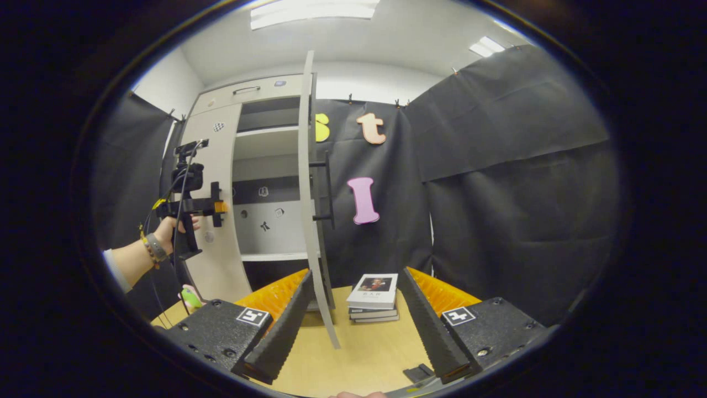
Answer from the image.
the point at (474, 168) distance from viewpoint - 0.74 metres.
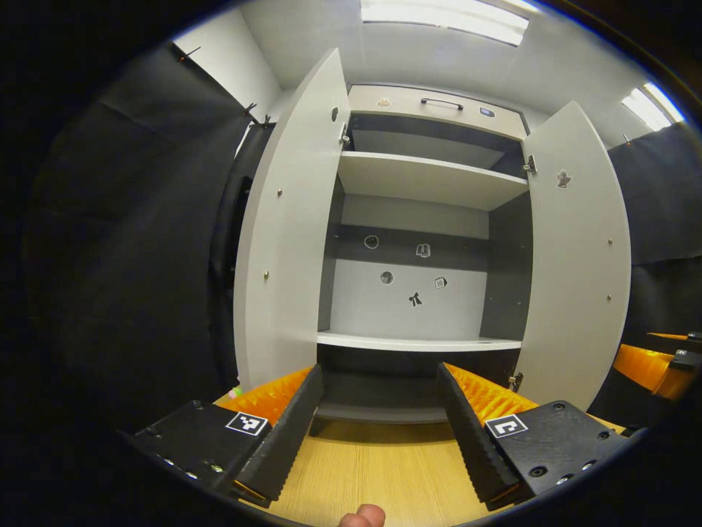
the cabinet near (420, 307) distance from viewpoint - 0.64 metres.
